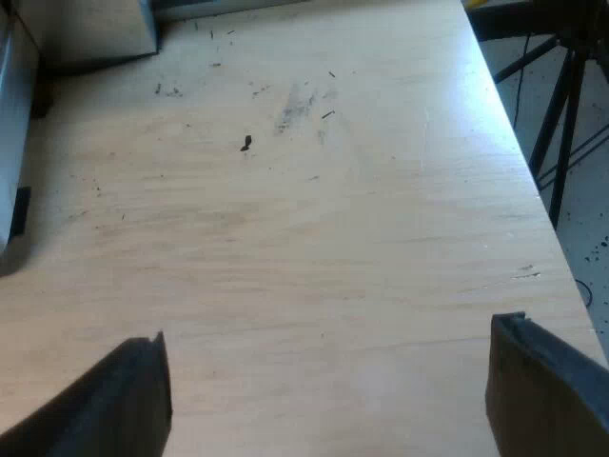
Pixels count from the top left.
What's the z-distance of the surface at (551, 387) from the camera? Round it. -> 9 cm
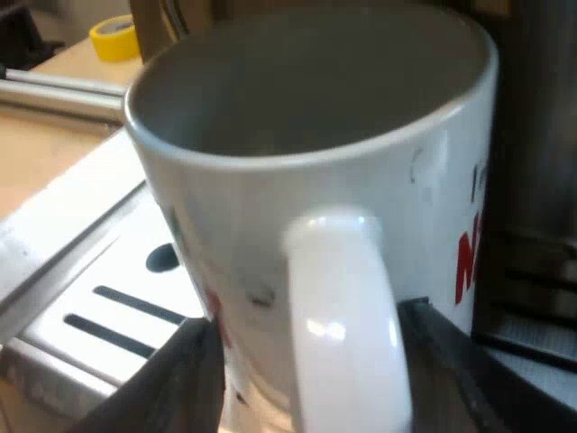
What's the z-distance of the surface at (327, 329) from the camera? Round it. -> 9 cm
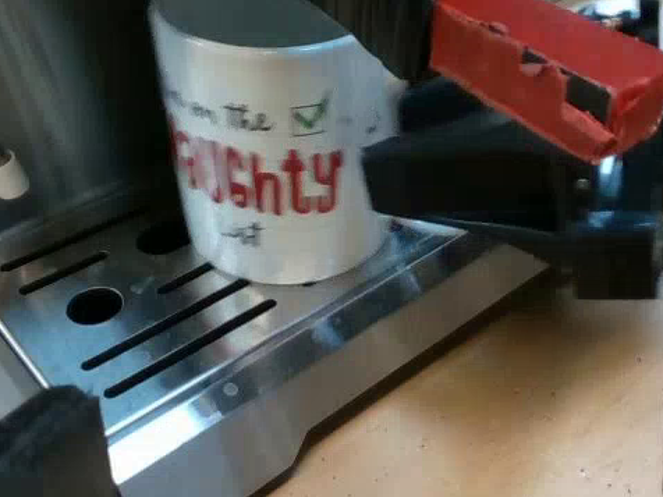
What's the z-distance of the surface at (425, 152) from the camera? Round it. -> 26 cm
